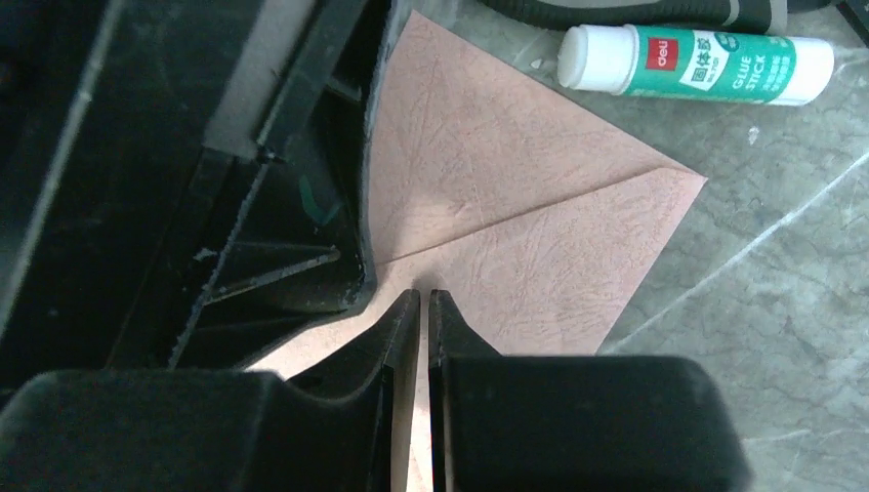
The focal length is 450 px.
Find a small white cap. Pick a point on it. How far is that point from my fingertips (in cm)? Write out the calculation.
Where the fingertips would meet: at (425, 300), depth ≈ 14.9 cm
Small white cap: at (598, 46), depth ≈ 12.4 cm
Forward = object depth − fingertip depth = 12.4 − 14.9 = -2.5 cm
Right of the fingertips ≈ 5.0 cm
Down from the fingertips ≈ -7.4 cm
Distance = √(forward² + right² + down²) = √((-2.5)² + 5.0² + (-7.4)²) = 9.3 cm
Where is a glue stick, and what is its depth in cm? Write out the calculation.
Pixel: (631, 60)
Edge pixels: (558, 55), (831, 73)
Apparent size = √((831 − 558)² + (73 − 55)²) = 274 px
Real size ≈ 7.9 cm
Depth = focal length × real size / apparent size = 450 × 7.9 / 274 = 13.0 cm
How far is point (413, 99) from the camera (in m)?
0.139
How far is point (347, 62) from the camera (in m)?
0.073
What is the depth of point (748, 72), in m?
0.127
